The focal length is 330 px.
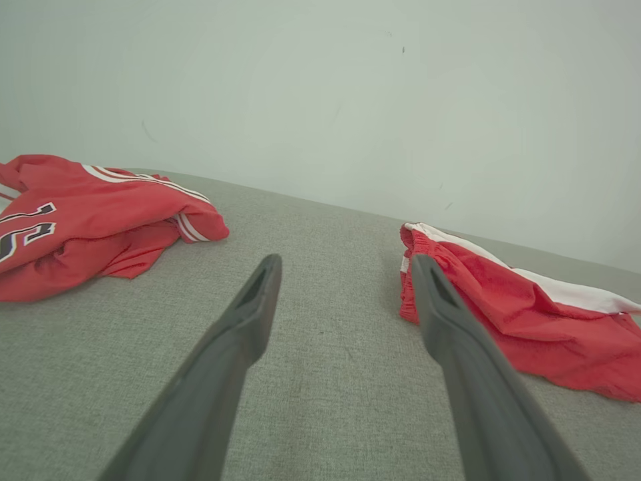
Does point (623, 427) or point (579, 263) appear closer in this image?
point (623, 427)

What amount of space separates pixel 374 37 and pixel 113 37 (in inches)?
15.77

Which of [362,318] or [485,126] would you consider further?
[485,126]

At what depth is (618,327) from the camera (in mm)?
283

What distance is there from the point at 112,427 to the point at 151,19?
546 mm

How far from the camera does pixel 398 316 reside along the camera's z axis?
0.28 metres

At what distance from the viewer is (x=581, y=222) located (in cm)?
66.1

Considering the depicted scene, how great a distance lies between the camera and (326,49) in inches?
19.82

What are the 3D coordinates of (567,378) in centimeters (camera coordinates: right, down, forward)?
(19.7, 11.1, 24.6)

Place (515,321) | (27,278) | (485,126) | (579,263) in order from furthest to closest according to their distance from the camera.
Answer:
(485,126), (579,263), (515,321), (27,278)

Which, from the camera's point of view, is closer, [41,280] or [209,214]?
[41,280]

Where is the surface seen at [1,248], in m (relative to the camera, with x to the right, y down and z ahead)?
(-0.211, 0.006, 0.218)

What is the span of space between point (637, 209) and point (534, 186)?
10.63 inches

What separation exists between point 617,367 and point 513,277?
0.11 m

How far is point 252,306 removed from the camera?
0.271 feet

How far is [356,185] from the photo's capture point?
61.0cm

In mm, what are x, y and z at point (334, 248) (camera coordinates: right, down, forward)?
(15, 8, 354)

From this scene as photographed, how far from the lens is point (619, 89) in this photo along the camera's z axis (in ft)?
1.76

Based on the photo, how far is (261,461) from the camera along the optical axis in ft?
0.59

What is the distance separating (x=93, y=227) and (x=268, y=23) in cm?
41.0

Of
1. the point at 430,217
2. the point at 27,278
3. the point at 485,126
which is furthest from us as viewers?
the point at 430,217

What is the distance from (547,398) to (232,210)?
353mm

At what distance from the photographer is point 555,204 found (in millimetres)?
638
